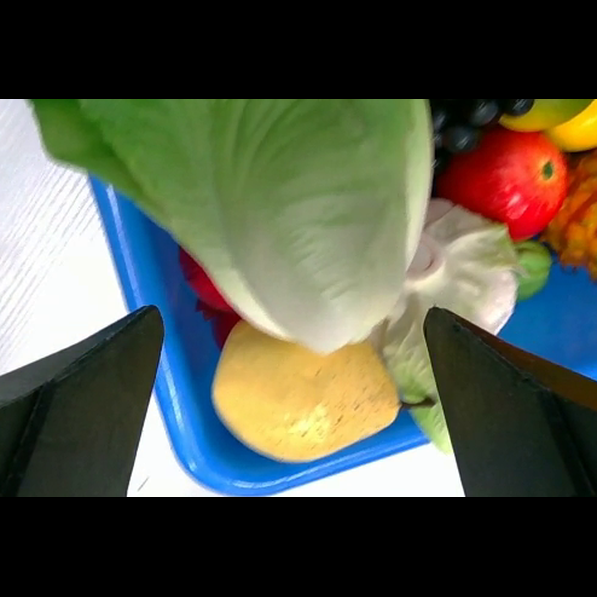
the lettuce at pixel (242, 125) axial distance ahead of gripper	27 mm
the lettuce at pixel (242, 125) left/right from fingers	left: 14 mm
